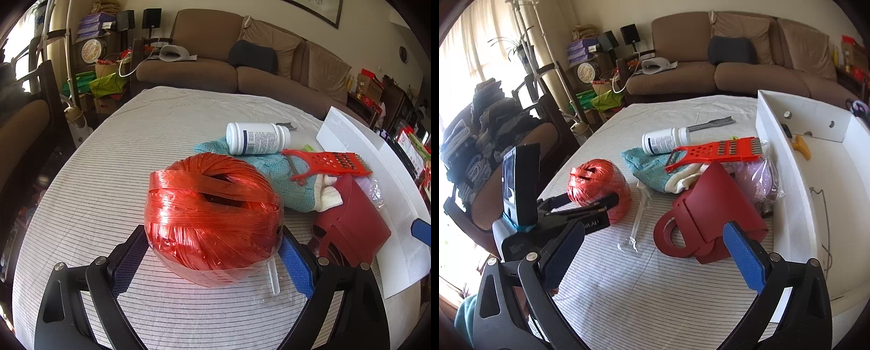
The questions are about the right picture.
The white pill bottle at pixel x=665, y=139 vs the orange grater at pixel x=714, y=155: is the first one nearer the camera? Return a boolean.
False
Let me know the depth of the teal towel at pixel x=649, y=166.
~0.292 m
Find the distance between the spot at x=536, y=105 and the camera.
~0.746 m
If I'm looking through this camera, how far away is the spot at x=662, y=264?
~0.199 m
